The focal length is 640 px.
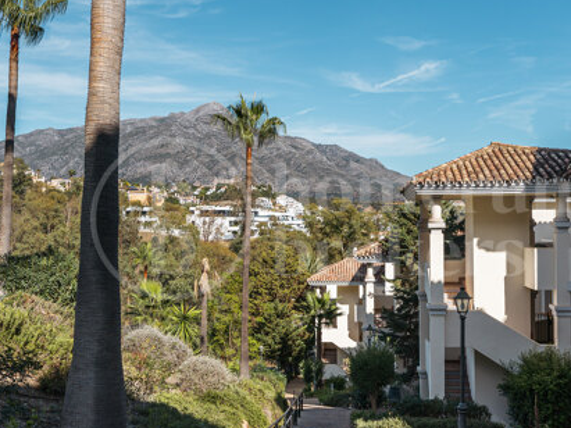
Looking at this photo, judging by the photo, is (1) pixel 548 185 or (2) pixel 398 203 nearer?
(1) pixel 548 185

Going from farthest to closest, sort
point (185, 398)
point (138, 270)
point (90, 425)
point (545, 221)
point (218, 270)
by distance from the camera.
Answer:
point (218, 270)
point (138, 270)
point (545, 221)
point (185, 398)
point (90, 425)

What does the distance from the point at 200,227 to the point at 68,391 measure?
6944 centimetres

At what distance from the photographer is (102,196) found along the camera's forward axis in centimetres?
804

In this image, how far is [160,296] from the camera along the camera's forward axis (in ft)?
117

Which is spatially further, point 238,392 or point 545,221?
point 545,221

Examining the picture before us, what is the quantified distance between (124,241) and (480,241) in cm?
4423

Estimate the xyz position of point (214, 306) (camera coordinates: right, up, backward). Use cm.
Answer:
(-468, -617, -4276)

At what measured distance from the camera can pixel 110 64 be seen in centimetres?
848

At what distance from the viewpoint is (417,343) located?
27186 millimetres

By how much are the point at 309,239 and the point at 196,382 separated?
46.8m

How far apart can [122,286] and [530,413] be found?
114 ft

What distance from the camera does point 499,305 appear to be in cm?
1873

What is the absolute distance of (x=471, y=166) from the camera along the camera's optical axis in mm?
17824

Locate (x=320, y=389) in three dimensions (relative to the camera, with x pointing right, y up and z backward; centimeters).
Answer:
(211, -1059, -3815)

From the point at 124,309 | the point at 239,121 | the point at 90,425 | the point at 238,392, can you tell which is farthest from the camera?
the point at 124,309

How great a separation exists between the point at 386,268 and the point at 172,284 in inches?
753

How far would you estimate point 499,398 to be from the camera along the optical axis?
17469 mm

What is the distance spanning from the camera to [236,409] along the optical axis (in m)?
15.7

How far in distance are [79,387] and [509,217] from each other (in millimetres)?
14285

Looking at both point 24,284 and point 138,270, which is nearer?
point 24,284

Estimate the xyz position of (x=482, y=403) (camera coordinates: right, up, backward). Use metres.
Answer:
(5.50, -5.29, -17.32)

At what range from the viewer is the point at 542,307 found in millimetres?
18948
